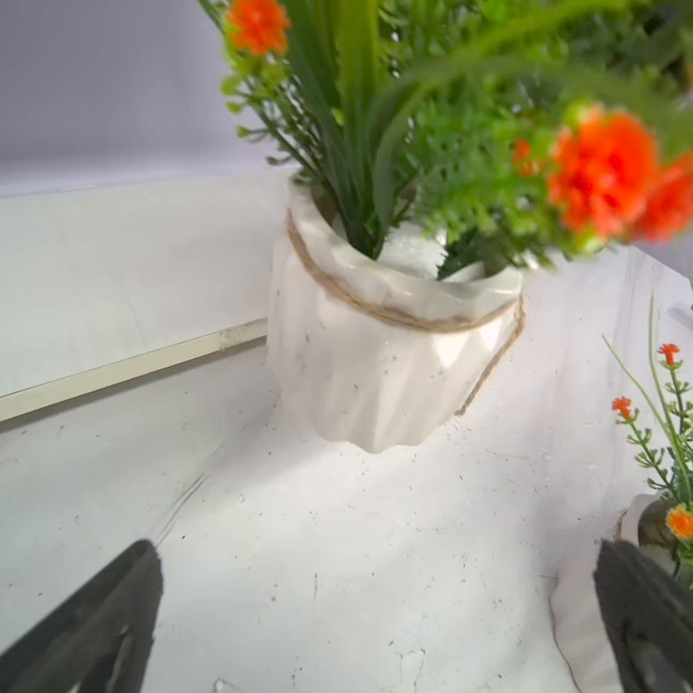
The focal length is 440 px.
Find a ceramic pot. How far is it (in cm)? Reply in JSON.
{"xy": [378, 378], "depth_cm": 15.1}
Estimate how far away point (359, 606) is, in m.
0.239
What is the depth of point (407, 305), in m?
0.135
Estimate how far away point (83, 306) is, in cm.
27.2
